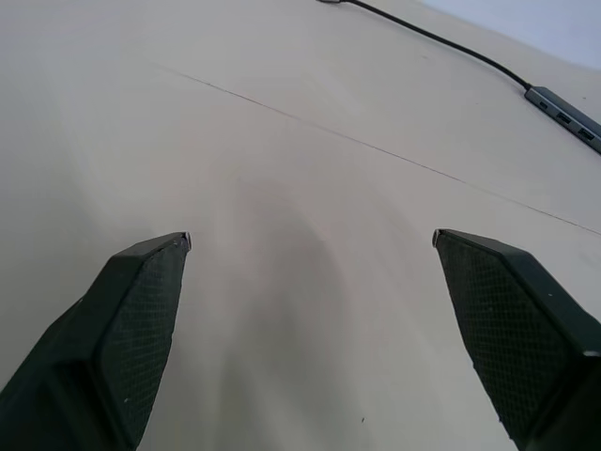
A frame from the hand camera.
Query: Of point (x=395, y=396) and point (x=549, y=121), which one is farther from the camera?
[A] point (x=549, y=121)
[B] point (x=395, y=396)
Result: [A]
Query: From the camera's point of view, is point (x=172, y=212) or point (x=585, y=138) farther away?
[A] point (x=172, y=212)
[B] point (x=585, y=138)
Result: [B]
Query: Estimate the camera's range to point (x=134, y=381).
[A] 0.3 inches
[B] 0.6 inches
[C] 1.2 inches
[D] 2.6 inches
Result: [D]
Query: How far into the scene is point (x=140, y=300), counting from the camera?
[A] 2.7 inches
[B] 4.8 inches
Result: [A]
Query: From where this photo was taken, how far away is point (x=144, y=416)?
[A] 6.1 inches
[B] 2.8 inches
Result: [B]
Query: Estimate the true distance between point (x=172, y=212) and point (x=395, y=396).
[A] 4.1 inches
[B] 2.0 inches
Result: [A]
